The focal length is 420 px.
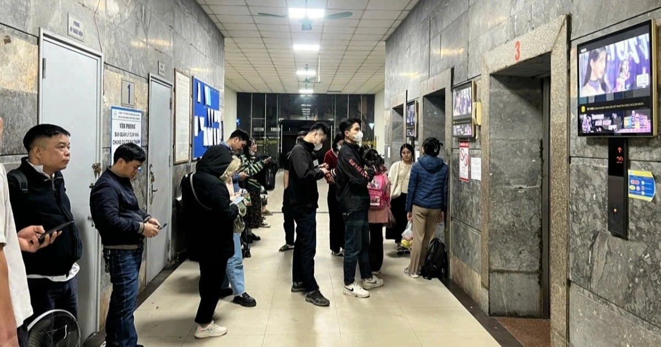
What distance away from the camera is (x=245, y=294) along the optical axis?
12.0 feet

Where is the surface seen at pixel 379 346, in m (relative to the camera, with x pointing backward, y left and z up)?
(-2.90, -0.34, -1.18)

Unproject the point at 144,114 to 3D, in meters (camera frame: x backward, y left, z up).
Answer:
(-3.90, 1.71, 0.54)

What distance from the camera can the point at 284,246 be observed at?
559 centimetres

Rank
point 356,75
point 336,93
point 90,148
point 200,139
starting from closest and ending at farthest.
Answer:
1. point 90,148
2. point 200,139
3. point 356,75
4. point 336,93

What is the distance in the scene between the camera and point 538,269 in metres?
3.42

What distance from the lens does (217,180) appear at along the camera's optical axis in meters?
2.86

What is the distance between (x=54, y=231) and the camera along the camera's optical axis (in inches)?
77.9

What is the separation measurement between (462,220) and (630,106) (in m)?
2.29

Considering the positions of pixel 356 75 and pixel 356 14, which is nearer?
pixel 356 14

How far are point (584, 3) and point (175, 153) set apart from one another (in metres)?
4.07

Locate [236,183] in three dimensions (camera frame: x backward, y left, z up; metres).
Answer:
(-4.58, 1.01, -0.11)

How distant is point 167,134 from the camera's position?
4520 millimetres

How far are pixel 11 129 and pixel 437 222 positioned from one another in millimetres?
3610

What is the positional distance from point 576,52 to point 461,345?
200 cm

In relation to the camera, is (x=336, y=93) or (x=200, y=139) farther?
(x=336, y=93)

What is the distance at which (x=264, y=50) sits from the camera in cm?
881

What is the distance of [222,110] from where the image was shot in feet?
24.4

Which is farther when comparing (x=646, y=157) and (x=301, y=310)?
(x=301, y=310)

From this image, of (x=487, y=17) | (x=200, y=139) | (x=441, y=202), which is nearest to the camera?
(x=487, y=17)

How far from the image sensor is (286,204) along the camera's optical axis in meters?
5.18

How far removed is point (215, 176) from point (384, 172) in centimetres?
200

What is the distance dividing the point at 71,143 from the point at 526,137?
3283 mm
